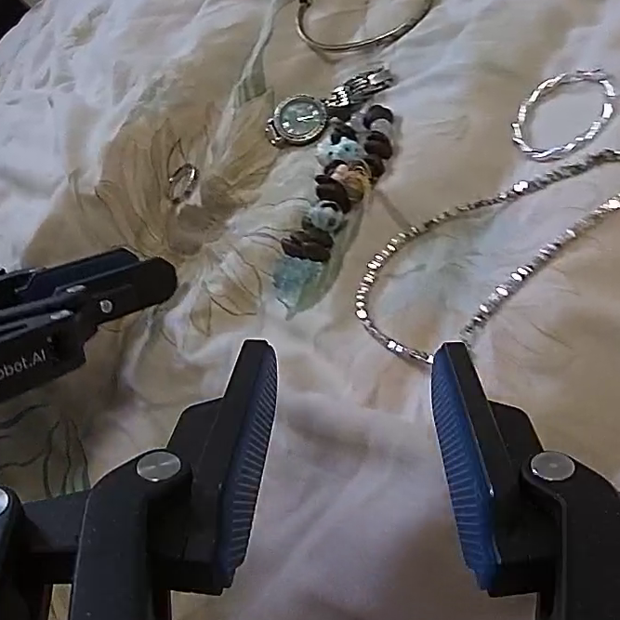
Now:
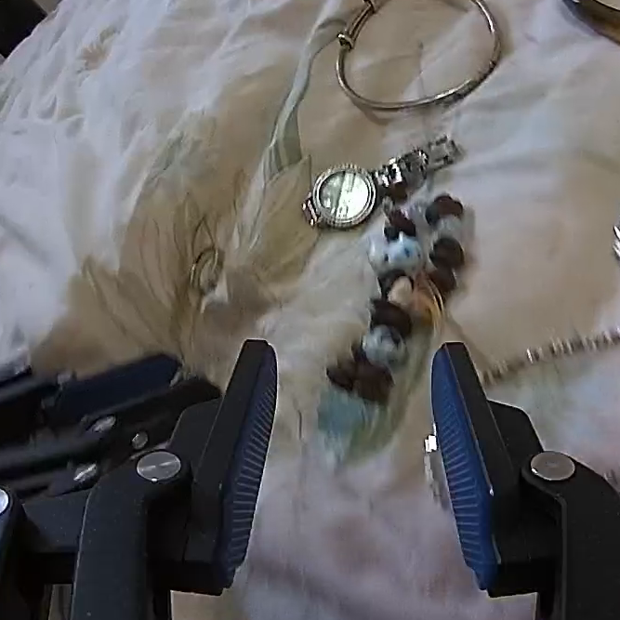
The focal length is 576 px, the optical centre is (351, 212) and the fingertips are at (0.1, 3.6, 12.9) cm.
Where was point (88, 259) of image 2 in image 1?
[80, 179]
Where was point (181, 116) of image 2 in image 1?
[163, 64]
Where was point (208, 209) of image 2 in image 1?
[183, 134]
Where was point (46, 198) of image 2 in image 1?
[42, 149]
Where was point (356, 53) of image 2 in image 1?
[312, 9]
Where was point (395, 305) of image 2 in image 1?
[334, 180]
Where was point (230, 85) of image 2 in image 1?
[205, 36]
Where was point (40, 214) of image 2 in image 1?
[36, 162]
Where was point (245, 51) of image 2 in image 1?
[219, 12]
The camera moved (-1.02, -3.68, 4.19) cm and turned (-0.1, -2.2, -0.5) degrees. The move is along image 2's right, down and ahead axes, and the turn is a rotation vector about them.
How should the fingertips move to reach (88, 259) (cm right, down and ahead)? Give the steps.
In image 1: (80, 179)
Lens distortion: too large to triangulate
Estimated depth ~ 22.4 cm
Right of the camera ~ -11.1 cm
Down from the camera ~ 2.0 cm
Offset = (right, down, depth) - fingertips = (-11.1, 2.0, 22.4) - (0.1, 3.6, 12.9) = (-11.2, -1.6, 9.5) cm
Would closing now pinch that exact spot? no
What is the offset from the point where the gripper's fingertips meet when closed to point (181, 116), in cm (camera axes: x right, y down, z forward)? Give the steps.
In image 1: (163, 64)
Lens distortion: too large to triangulate
Estimated depth ~ 26.1 cm
Right of the camera ~ -8.0 cm
Down from the camera ~ -4.5 cm
Offset = (right, down, depth) - fingertips = (-8.0, -4.5, 26.1) - (0.1, 3.6, 12.9) = (-8.1, -8.1, 13.2) cm
Would closing now pinch that exact spot? no
